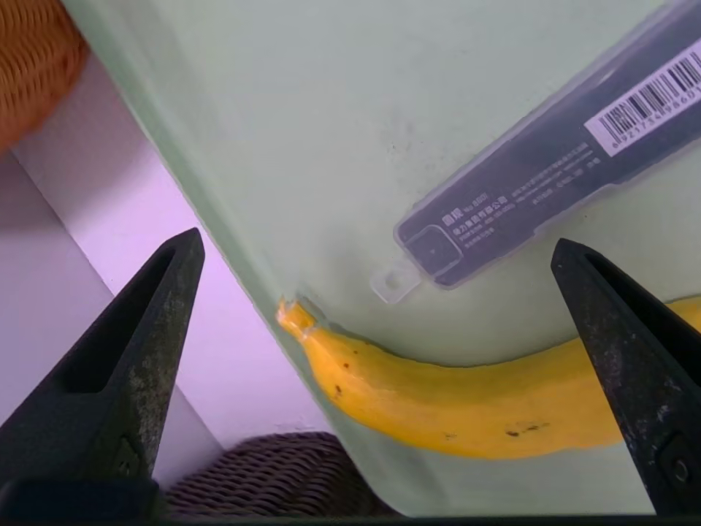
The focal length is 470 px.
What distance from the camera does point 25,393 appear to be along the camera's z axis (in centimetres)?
30.9

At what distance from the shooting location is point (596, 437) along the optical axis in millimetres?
167

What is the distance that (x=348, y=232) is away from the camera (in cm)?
22.3

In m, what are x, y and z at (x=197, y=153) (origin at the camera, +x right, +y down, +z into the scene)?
(-0.080, -0.057, 0.245)

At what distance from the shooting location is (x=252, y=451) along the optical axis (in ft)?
1.092

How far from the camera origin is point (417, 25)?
6.51 inches

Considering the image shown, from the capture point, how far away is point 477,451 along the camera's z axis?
7.71 inches

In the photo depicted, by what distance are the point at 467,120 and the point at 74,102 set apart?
23.9 cm

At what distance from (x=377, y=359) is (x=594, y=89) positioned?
0.148 meters

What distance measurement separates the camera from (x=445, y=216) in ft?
0.587

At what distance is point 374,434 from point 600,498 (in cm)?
12.1

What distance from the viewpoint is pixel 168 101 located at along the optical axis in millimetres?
239

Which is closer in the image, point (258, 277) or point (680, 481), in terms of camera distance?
point (680, 481)

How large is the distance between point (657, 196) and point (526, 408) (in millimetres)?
87

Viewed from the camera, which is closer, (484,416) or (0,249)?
(484,416)

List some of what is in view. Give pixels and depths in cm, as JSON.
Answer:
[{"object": "banana", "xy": [464, 408], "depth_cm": 19.6}, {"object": "case", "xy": [594, 138], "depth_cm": 14.2}]

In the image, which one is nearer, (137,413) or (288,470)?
(137,413)

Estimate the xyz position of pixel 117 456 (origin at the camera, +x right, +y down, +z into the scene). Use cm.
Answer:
(-3.6, 3.0, 7.2)
